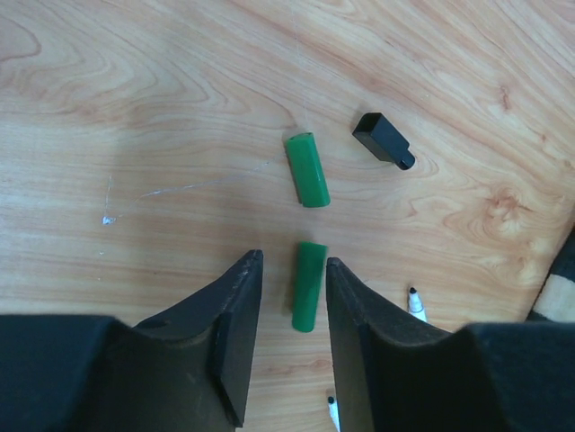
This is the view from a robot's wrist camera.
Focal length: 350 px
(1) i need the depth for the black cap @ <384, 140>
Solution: Around 16 cm.
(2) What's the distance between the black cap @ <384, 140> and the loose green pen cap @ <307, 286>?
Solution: About 7 cm apart.
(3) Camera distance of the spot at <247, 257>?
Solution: 14 cm.
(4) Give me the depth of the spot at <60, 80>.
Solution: Approximately 11 cm.
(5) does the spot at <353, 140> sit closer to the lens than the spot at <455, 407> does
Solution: no
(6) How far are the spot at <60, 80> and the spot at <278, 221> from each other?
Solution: 9 cm
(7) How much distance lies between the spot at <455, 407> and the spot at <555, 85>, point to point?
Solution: My estimate is 27 cm.
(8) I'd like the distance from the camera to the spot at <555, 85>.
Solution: It's about 23 cm away.
